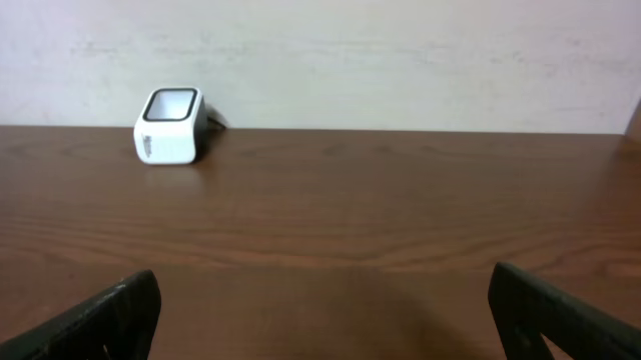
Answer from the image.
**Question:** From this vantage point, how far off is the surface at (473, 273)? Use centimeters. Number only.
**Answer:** 31.7

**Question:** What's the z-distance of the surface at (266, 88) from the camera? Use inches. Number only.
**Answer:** 22.8

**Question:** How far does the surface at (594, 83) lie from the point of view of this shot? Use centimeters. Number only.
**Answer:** 55.6

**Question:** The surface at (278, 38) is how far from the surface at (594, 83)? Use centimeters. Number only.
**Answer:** 54.7

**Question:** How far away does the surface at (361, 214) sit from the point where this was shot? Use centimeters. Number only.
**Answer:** 39.7

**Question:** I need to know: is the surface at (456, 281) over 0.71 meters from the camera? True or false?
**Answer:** false

